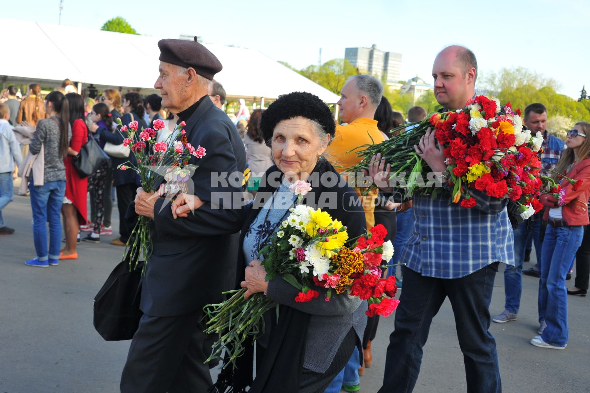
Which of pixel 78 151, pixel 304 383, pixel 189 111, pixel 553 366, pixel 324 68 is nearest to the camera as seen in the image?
pixel 304 383

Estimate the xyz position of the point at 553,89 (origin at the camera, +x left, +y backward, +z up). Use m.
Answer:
(-21.72, -47.91, 9.01)

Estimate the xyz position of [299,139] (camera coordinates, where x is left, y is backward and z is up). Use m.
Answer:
(-0.02, -2.70, 0.27)

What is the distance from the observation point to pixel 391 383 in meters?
3.52

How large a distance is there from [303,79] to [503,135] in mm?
21903

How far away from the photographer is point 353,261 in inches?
88.3

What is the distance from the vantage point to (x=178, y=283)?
114 inches

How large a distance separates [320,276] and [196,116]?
1.26m

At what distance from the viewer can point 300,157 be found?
8.84 feet

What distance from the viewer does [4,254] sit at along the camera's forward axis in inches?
295

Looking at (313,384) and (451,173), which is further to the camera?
(451,173)

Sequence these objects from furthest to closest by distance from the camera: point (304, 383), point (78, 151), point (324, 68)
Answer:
point (324, 68) > point (78, 151) > point (304, 383)

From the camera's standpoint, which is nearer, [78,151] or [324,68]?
[78,151]

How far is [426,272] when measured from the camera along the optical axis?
3470 mm

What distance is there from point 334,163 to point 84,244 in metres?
5.78

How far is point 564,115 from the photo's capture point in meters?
43.1

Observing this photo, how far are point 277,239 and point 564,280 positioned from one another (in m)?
4.05

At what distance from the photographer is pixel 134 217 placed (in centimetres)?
320

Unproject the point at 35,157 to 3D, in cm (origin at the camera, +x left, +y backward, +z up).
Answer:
(315, -690, 48)

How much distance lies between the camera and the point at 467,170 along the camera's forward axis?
3178 millimetres

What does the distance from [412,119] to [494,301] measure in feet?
9.66

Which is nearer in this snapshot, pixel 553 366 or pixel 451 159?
pixel 451 159

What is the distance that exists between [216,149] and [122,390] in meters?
1.31
